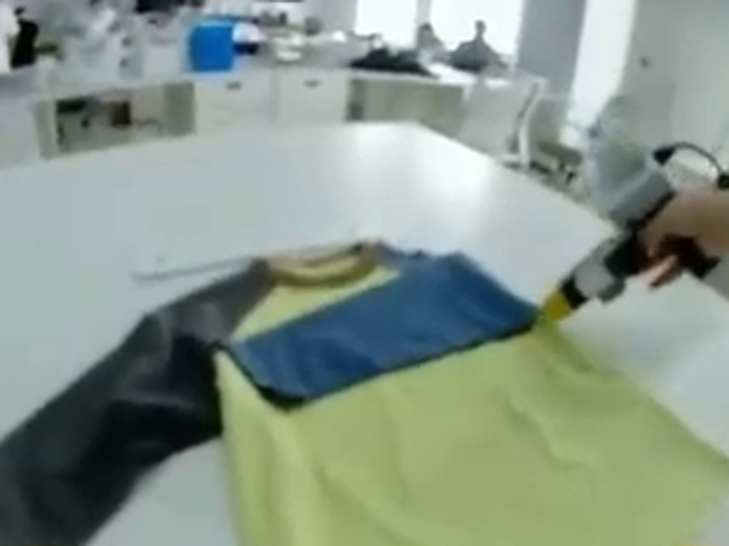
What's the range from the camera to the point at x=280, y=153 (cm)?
About 89.9 centimetres.
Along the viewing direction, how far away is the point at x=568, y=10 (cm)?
The depth is 366.5 centimetres.
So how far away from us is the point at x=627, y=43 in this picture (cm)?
Depth: 375.9 centimetres.
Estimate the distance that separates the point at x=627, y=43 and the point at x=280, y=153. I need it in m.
Just about 4.284 metres.
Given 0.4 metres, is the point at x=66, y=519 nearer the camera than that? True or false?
true
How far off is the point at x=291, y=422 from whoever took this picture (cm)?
Roughly 31.8 centimetres from the viewpoint.
